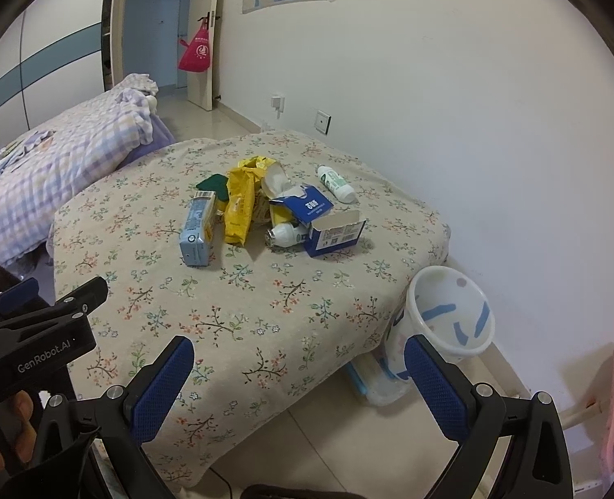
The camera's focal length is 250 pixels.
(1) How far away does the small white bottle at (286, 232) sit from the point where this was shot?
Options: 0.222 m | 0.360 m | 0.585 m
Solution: 0.360 m
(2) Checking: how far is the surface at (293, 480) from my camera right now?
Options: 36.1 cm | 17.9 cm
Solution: 36.1 cm
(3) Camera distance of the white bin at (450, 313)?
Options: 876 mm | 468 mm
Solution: 468 mm
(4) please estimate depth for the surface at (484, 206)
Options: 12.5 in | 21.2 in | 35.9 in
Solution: 21.2 in
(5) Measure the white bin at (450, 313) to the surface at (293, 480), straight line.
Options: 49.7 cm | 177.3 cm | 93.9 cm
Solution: 49.7 cm
